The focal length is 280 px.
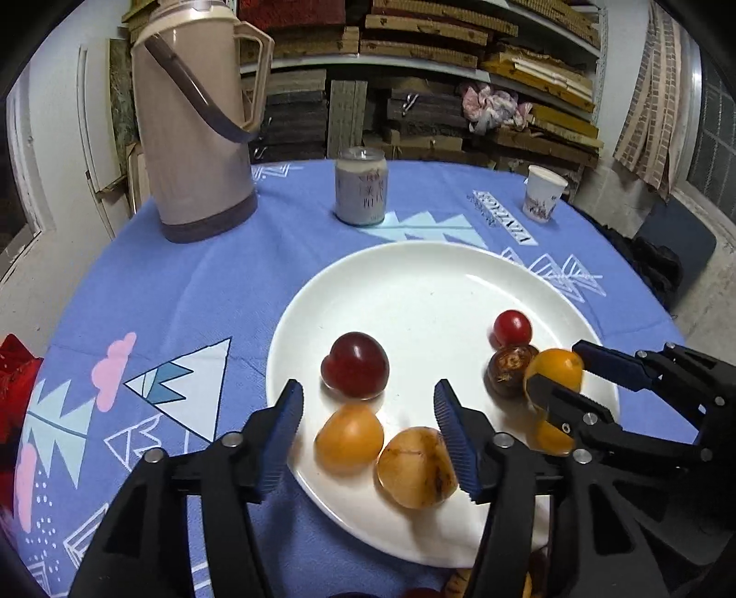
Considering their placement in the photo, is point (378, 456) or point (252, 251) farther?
point (252, 251)

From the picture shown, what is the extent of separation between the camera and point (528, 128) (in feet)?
3.247

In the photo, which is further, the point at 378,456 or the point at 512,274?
the point at 512,274

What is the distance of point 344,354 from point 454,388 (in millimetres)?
87

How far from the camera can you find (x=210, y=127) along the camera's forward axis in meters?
0.228

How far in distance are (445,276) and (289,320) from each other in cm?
15.1

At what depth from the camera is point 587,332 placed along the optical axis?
0.635 ft

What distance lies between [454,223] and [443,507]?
1.124ft

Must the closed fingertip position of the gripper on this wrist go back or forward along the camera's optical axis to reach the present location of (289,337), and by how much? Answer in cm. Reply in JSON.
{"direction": "forward", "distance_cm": 5.0}

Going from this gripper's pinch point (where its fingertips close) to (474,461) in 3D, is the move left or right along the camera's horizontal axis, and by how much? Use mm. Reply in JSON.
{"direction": "right", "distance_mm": 31}

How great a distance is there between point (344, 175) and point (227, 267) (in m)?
0.170

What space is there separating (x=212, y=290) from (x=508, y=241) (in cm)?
37.0

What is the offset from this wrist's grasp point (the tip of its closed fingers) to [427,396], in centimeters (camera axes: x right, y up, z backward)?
(4.0, -2.2, -5.5)

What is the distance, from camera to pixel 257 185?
0.432m

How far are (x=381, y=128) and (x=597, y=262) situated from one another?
1286 mm

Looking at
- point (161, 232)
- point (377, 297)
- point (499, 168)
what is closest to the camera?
point (377, 297)

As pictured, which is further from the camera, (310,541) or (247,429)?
(310,541)

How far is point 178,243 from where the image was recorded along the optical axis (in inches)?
12.61

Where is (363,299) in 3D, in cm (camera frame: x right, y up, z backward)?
(-0.5, 1.1, -23.4)

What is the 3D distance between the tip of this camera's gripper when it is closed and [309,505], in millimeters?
86

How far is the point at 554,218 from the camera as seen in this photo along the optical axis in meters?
0.426

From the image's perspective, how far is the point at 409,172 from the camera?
0.499 metres

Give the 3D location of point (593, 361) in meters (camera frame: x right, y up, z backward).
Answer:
(0.135, -0.029, -0.129)

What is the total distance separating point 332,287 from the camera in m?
0.221

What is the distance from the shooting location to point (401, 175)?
483 mm

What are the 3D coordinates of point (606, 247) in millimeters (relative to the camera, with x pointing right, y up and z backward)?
(435, 120, -372)

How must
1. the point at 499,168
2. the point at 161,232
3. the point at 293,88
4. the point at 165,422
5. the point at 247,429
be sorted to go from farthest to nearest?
1. the point at 499,168
2. the point at 293,88
3. the point at 161,232
4. the point at 165,422
5. the point at 247,429
